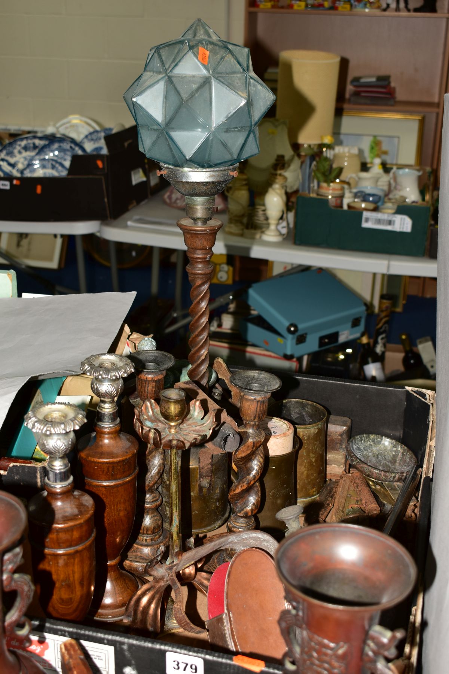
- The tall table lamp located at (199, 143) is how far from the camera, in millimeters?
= 1342
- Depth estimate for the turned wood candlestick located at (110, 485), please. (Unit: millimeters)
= 1274
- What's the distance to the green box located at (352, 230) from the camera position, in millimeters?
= 2618
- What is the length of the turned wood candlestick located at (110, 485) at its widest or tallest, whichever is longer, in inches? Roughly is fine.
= 13
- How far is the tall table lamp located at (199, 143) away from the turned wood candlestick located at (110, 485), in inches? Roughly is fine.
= 18
